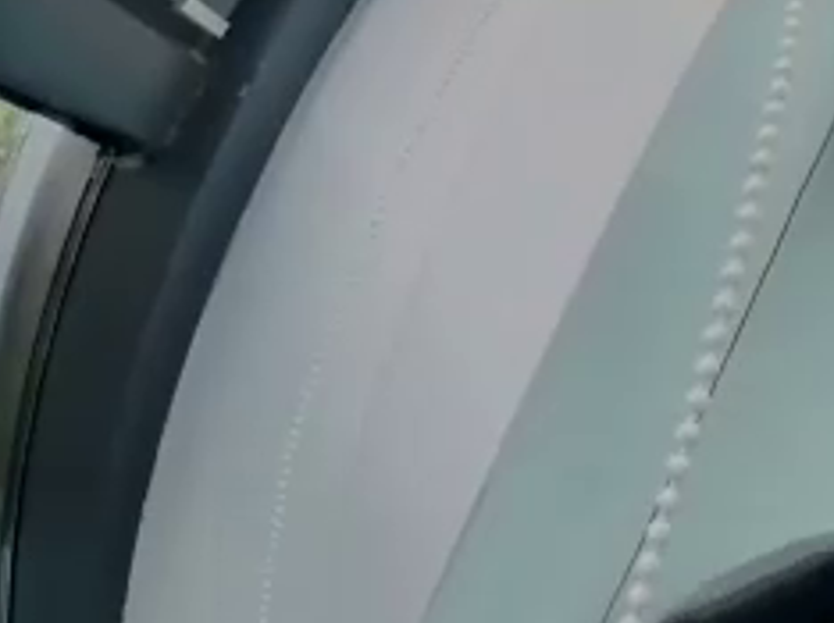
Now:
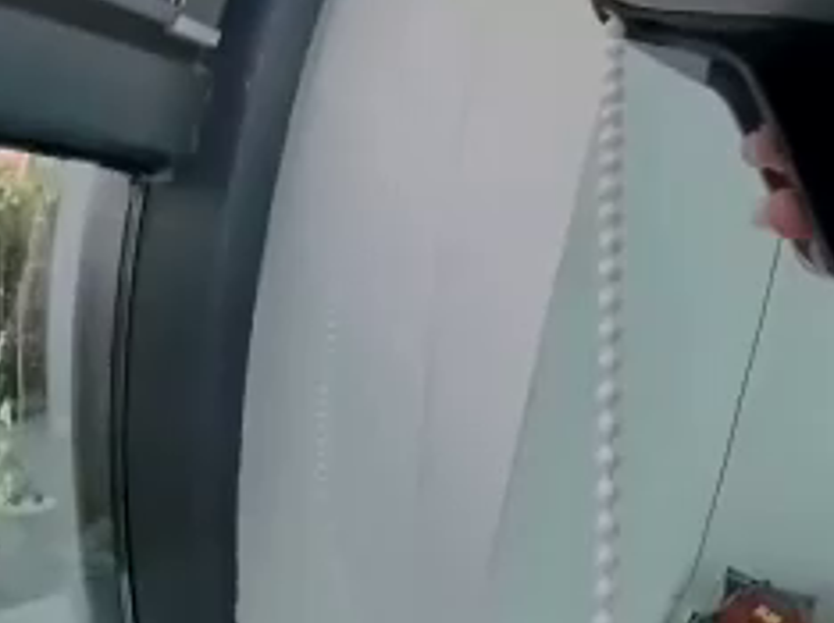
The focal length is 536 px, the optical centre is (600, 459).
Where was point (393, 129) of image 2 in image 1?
[384, 179]
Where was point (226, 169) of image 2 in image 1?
[200, 169]
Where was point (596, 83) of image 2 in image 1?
[604, 194]
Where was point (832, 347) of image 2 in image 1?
[761, 440]
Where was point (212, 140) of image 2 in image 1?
[191, 137]
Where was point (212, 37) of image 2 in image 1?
[219, 27]
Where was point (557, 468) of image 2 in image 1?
[483, 566]
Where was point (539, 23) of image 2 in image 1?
[560, 112]
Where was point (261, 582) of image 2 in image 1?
[151, 608]
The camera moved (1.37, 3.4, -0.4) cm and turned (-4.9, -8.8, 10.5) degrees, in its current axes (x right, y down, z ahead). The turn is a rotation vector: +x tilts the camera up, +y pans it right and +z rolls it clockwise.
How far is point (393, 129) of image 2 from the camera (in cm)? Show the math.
Match in image 1: (384, 179)
Lens distortion: too large to triangulate
Estimated depth ≈ 26.3 cm
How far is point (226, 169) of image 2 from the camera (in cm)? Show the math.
Match in image 1: (200, 169)
Lens distortion: too large to triangulate
Estimated depth ≈ 27.5 cm
